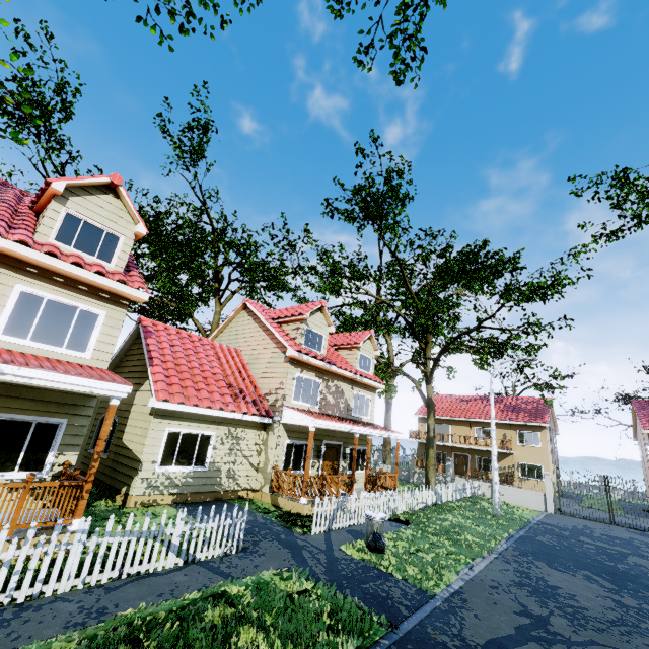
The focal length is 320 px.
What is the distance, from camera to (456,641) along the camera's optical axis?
5719mm

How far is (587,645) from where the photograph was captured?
241 inches

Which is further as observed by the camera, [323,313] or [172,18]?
[323,313]

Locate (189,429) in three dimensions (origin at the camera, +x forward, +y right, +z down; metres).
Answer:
(11.86, -4.95, 3.84)

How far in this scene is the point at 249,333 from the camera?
17.6 metres

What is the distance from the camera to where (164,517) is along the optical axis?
681 centimetres

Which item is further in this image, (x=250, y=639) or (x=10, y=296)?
(x=10, y=296)

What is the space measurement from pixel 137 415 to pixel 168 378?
5.54ft

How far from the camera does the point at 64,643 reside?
14.0 feet

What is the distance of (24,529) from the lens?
258 inches

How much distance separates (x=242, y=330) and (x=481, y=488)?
21.5m

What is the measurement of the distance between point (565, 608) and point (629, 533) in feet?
52.2

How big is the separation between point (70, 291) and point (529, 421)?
122 feet

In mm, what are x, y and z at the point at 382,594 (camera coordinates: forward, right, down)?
(7020, 1261, 5846)

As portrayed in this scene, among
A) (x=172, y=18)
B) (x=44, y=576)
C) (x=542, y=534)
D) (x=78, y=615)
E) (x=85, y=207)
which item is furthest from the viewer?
(x=542, y=534)

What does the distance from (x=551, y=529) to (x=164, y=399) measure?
63.1 feet

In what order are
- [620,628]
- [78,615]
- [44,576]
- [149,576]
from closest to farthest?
[78,615] → [44,576] → [149,576] → [620,628]

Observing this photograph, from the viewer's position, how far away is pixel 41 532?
256 inches

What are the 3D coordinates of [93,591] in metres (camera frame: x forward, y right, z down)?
(5.58, -3.97, 4.60)

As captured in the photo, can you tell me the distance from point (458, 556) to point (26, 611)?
10662 mm

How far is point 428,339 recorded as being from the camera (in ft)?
88.6

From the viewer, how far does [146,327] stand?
1345 cm

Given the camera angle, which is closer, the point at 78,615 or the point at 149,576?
the point at 78,615
